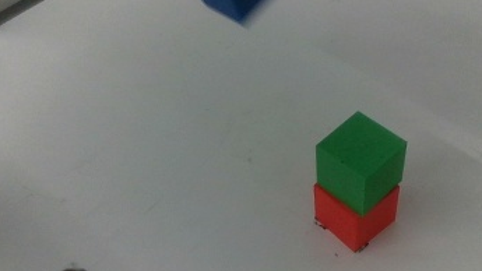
### Would a 4 cm slot accommodate the green cube seen at <361, 152> widthwise?
A) Yes B) No
B

### What distance separates the green cube seen at <361, 152> from the camera?
A) 46.2 cm B) 23.0 cm
A

### What's the as-the-crow-flies distance from the red cube seen at <355, 228> to the green cube seen at <361, 152>?
A) 3.6 cm B) 7.4 cm
B

